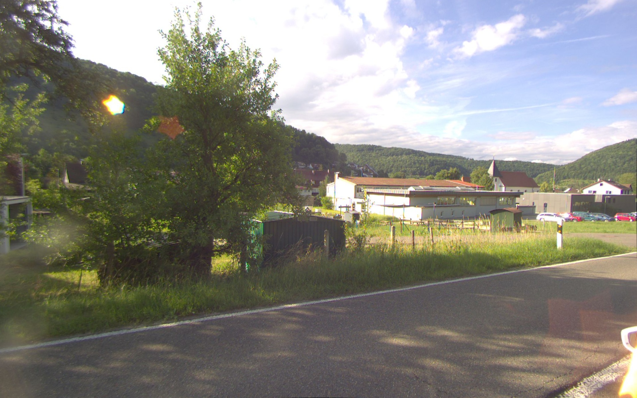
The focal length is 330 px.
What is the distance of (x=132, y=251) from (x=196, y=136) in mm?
2527

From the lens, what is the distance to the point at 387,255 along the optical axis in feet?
22.9

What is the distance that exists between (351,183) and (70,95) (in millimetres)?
68040

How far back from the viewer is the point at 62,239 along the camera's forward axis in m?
6.18

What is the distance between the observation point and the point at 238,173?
699 centimetres

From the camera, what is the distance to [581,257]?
905 cm

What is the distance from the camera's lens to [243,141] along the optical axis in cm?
657

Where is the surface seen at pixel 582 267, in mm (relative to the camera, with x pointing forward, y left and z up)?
(7705, -6170, -1492)

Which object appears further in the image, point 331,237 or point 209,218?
point 331,237

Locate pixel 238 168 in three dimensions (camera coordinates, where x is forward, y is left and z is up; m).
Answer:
(6.98, 1.76, 0.66)

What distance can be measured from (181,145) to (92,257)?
2.52 metres

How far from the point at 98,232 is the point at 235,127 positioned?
3.31 metres

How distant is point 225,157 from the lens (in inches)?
278

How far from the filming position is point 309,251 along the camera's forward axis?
781 centimetres

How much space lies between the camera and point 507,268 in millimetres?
7283

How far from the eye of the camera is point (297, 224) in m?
8.90

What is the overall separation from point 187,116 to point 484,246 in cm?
850

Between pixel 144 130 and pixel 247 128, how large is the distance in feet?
6.73

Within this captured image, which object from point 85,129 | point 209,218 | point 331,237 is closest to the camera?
point 209,218

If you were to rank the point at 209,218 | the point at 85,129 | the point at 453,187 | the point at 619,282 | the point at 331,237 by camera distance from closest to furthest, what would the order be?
the point at 209,218
the point at 619,282
the point at 85,129
the point at 331,237
the point at 453,187

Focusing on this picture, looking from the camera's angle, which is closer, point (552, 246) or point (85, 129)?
point (85, 129)

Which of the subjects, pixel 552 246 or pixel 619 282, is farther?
pixel 552 246

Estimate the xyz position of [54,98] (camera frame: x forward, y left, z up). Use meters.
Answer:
(6.80, 5.55, 2.06)
